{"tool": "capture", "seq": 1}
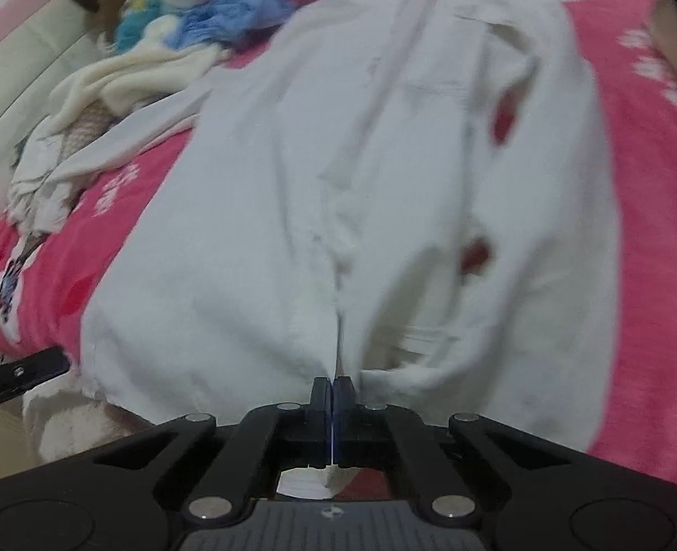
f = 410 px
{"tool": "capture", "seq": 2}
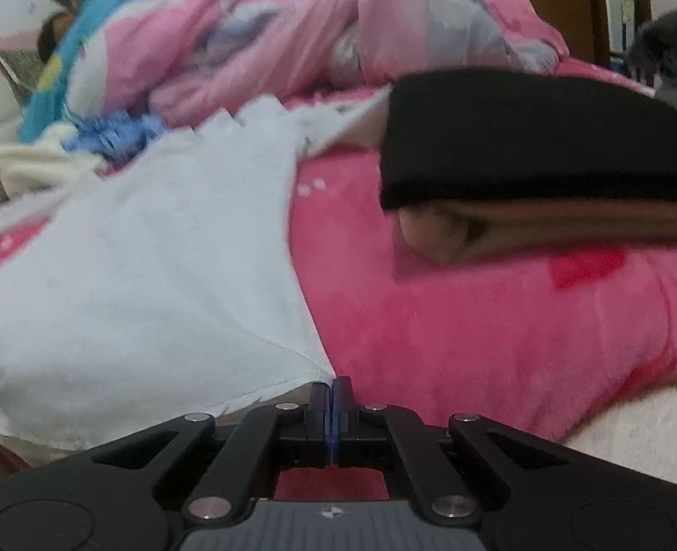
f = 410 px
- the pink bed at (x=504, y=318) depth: 174 mm.
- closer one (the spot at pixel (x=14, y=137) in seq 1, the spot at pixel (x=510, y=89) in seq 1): The spot at pixel (x=510, y=89) in seq 1.
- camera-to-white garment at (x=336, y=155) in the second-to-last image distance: 261 mm.
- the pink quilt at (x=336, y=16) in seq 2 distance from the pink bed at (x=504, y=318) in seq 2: 734 mm.
